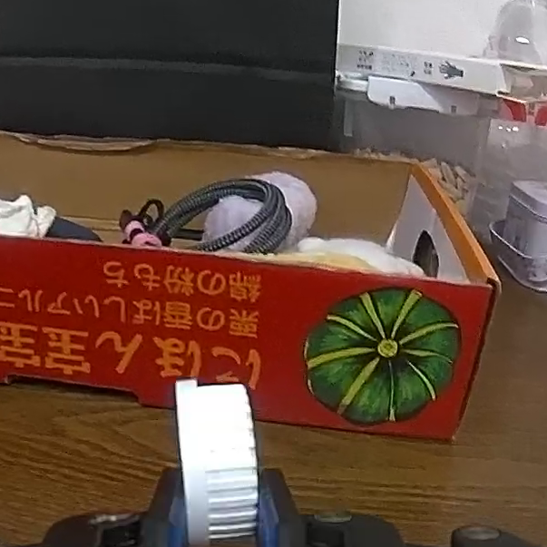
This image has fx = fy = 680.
Edge to edge, how wide is the cap? I need it in cm. Use a full sentence. Side to side, the width of the cap is about 1.5 cm.
Say the depth of the box. I need it in cm. Use a full sentence. The estimated depth of the box from the camera is 26.2 cm.
I need the actual distance from the cap near (218,459) to the box near (130,339), not the on-screen one. I need it in cm. Use a full sentence. A straight line from the cap to the box would be 14.0 cm long.
How long do you think the cap is? I need it in cm. Use a full sentence. The estimated length of the cap is 3.2 cm.
Give me the depth of the cap. I need it in cm. Use a full sentence. From the look of it, the cap is 12.8 cm from the camera.
